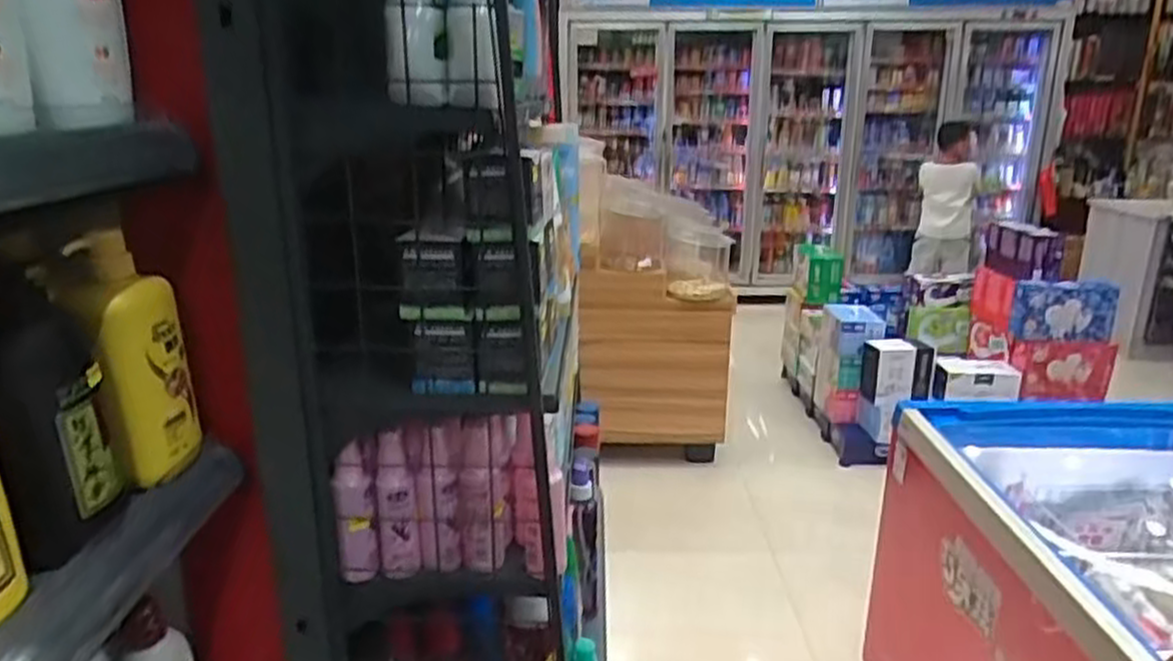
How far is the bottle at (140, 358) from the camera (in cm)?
62.4
